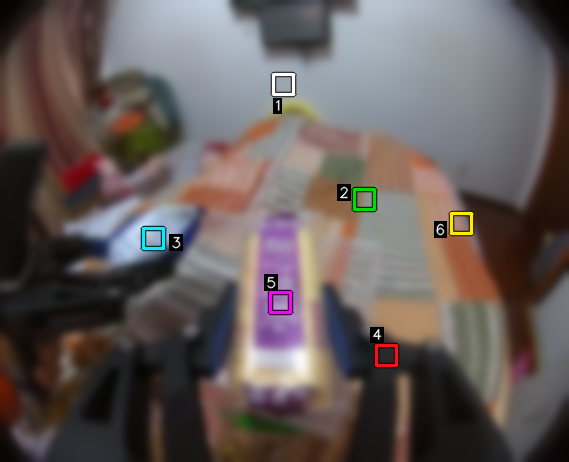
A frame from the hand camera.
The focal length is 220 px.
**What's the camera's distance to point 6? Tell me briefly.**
In this image, the depth of point 6 is roughly 318mm.

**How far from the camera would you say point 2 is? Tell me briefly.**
The range from the camera to point 2 is 422mm.

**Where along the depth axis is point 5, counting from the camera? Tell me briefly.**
In camera coordinates, point 5 has a depth of 96mm.

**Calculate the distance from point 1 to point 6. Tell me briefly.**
A straight line from point 1 to point 6 would be 1267mm long.

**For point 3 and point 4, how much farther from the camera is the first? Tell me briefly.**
The range offset of point 3 beyond point 4 is 87mm.

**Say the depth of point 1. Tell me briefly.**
The depth of point 1 is 1134mm.

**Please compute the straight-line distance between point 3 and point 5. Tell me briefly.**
The actual distance between point 3 and point 5 is close to 112mm.

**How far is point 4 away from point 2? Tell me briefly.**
The 3D distance between point 4 and point 2 comes to 404mm.

